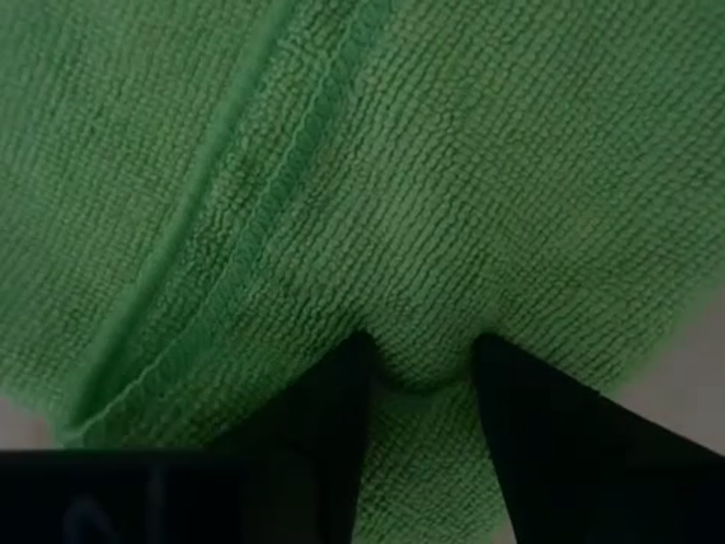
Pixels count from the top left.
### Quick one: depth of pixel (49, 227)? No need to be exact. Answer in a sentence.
Judging by eye, pixel (49, 227) is 109 mm from the camera.

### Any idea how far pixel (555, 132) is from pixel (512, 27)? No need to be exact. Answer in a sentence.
distance from pixel (555, 132) to pixel (512, 27) is roughly 22 mm

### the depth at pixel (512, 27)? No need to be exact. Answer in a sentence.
The camera depth at pixel (512, 27) is 91 mm.

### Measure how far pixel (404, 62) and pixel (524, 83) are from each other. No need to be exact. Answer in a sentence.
The segment joining pixel (404, 62) and pixel (524, 83) has a length of 24 mm.

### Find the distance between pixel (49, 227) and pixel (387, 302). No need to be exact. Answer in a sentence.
A straight line from pixel (49, 227) to pixel (387, 302) would be 75 mm long.

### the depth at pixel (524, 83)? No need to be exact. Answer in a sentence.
From the lens, pixel (524, 83) is about 95 mm away.

